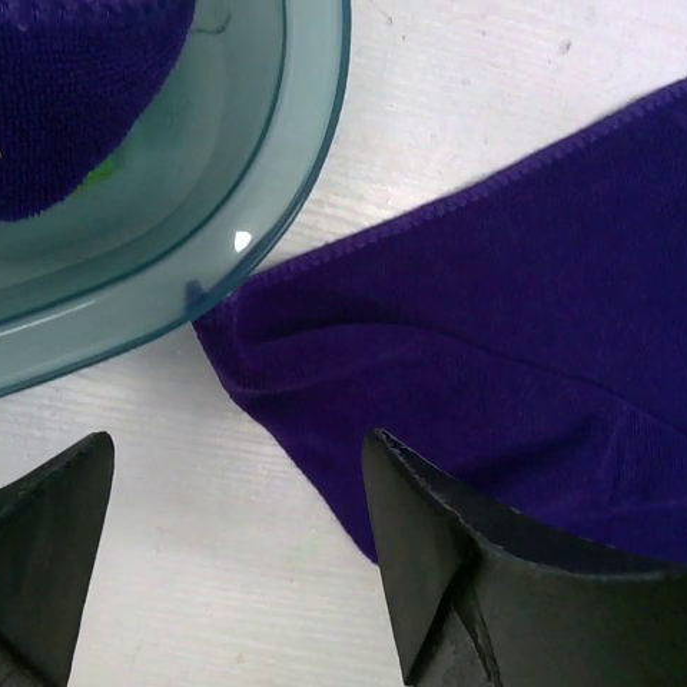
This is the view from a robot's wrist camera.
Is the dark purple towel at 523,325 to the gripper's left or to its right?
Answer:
right
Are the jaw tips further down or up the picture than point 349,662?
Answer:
up
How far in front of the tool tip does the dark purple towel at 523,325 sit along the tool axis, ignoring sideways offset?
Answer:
about 72 mm
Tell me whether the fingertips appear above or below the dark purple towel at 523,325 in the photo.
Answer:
below
